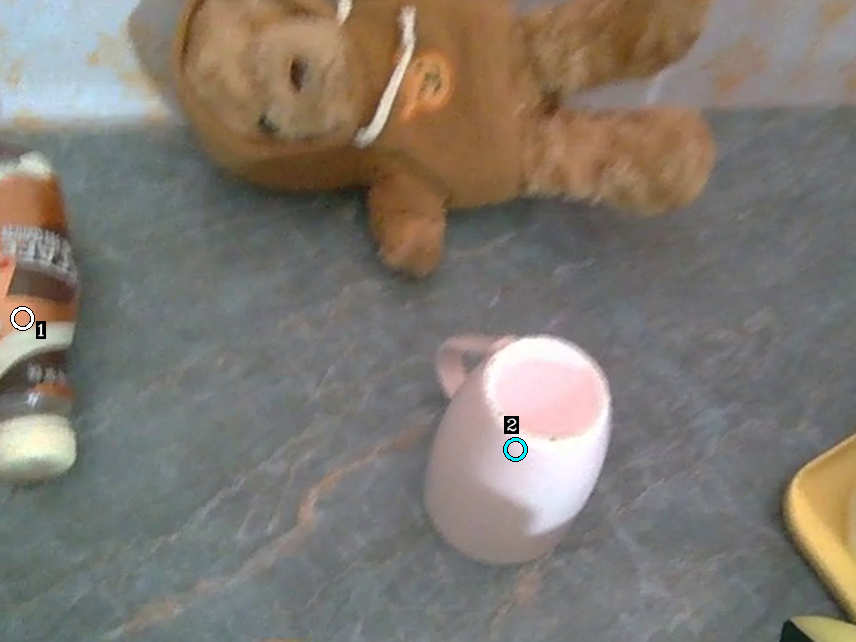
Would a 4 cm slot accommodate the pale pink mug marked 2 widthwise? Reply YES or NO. NO
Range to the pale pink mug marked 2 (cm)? approximately 28.2 cm
